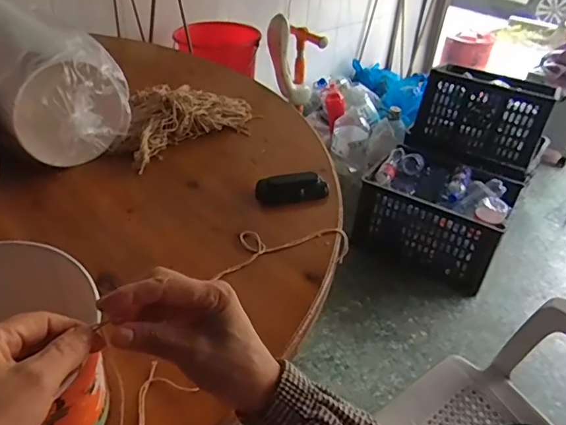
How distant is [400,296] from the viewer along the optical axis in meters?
1.636

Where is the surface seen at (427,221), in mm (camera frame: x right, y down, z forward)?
(479, 31, 1654)

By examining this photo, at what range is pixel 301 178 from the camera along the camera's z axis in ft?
2.461

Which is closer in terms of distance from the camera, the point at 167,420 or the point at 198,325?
the point at 198,325

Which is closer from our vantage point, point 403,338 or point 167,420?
point 167,420

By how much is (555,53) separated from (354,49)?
3.280 feet

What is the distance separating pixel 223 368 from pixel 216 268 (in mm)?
296

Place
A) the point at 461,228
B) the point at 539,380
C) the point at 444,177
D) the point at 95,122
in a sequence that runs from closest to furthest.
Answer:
the point at 95,122 → the point at 539,380 → the point at 461,228 → the point at 444,177

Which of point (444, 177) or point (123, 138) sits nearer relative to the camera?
point (123, 138)

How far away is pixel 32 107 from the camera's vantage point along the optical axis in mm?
669

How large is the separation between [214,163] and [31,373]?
1.883ft

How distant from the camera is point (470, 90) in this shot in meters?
1.786

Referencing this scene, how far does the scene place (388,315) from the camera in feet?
5.208

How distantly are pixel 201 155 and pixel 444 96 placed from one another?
127.9 cm

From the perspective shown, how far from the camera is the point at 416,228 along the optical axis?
1.694 m

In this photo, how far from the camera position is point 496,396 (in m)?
0.888

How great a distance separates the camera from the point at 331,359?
4.720 ft

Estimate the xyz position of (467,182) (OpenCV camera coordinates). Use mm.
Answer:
(643, -104, 1745)

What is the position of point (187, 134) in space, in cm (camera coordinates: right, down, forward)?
(-16.5, -13.4, 85.4)

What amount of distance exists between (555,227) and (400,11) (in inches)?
53.77

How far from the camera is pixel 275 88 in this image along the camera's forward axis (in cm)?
189.4

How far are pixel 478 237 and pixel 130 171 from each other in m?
1.204

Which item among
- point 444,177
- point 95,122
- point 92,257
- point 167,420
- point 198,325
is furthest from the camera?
point 444,177
